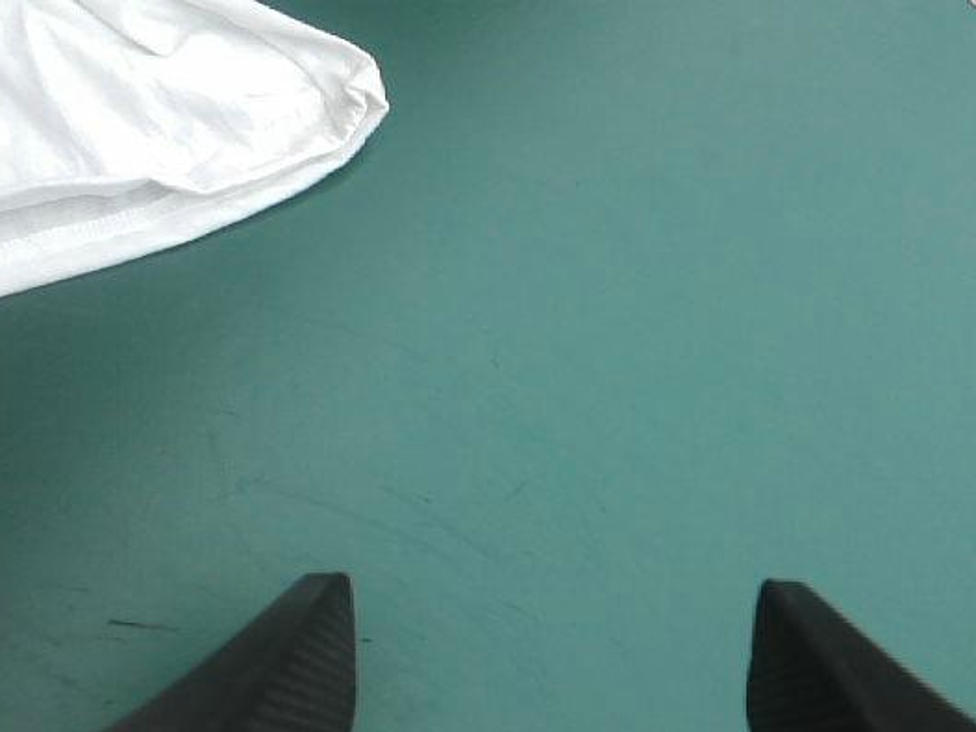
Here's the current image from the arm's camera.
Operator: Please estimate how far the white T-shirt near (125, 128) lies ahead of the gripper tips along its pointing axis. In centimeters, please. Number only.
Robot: 26.3
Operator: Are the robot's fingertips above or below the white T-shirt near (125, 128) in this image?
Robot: below
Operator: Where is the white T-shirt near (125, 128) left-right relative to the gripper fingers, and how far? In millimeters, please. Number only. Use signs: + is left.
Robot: 162
